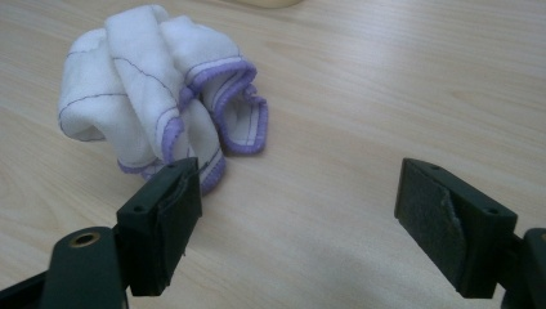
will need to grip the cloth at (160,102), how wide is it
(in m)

approximately 0.119 m

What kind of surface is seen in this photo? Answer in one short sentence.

It is a light, wood-grain surface that looks like a tabletop.

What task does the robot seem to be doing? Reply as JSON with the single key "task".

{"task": "handling a crumpled white cloth with purple edging, perhaps to pick it up or wipe with it"}

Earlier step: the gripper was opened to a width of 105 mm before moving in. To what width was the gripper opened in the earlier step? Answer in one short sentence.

The gripper was opened to a width of 105 mm.

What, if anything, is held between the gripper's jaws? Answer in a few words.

Nothing, the jaws are empty

